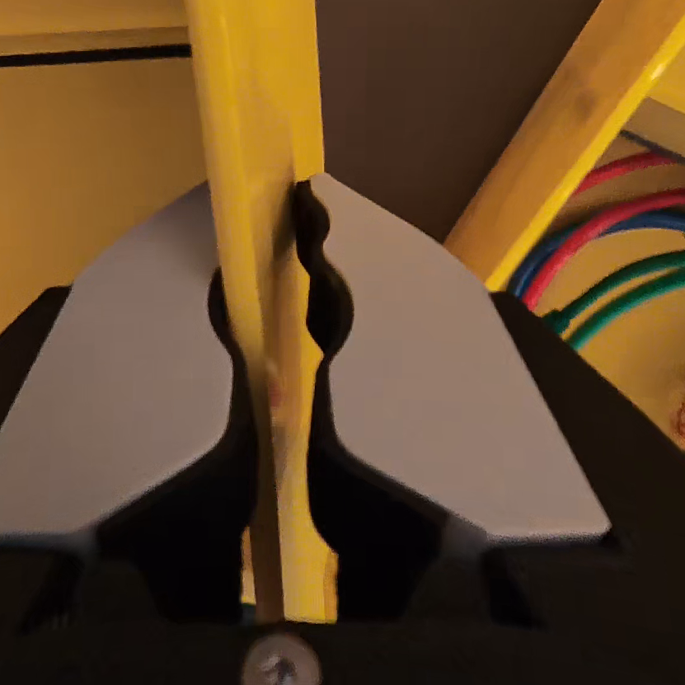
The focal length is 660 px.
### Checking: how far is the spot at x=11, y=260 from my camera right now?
20.1 cm.

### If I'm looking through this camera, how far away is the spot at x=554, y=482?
7.5 cm.

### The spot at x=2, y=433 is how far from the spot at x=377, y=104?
22.4 cm.

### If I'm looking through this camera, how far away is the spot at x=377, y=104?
26.3 cm.

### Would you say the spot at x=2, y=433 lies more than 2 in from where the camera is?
Yep.

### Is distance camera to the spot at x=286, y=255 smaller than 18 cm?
Yep.

